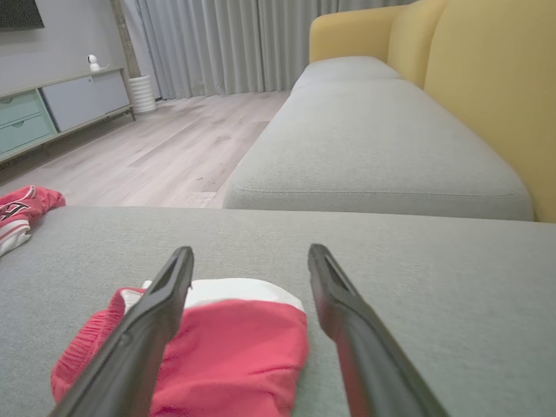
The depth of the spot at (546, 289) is 25.5 centimetres.
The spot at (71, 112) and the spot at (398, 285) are 262.5 centimetres apart.
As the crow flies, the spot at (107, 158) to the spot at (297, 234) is 198.0 centimetres.
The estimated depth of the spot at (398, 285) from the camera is 25.9 centimetres.
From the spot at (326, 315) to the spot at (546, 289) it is 27.8 centimetres.
